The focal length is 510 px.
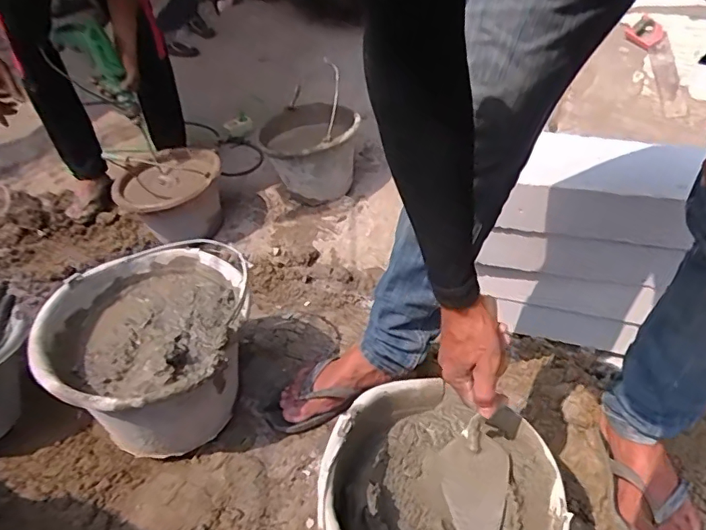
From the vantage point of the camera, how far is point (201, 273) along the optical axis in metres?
0.808

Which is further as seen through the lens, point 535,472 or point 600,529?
point 600,529

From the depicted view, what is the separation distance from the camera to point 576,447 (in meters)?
0.766

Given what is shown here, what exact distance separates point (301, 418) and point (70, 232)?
953 mm

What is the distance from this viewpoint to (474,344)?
51.6 cm

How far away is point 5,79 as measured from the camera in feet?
3.873

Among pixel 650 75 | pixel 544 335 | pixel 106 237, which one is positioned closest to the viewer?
pixel 544 335

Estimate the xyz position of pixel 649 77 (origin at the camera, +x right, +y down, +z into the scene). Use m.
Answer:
(0.909, -0.576, 1.508)

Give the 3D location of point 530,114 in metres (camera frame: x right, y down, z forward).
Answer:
(0.193, -0.163, 0.541)

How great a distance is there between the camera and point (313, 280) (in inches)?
46.43

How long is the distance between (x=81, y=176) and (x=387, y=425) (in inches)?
51.48

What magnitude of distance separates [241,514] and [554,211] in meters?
0.671

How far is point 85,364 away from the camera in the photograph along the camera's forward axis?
26.66 inches

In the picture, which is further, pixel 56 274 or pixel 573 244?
pixel 56 274

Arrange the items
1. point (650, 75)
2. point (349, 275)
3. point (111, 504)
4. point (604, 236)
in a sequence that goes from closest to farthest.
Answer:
point (111, 504)
point (604, 236)
point (349, 275)
point (650, 75)

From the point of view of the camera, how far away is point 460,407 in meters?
0.641

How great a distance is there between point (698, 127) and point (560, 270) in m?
0.867

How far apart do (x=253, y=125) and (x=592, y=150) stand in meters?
1.171

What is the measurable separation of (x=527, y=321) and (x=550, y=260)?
0.538ft

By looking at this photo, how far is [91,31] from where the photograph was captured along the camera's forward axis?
3.793 ft

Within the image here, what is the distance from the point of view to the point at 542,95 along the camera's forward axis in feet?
1.748

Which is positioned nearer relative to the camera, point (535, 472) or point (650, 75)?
point (535, 472)

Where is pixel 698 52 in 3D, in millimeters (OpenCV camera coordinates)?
(1071, -658, 1512)
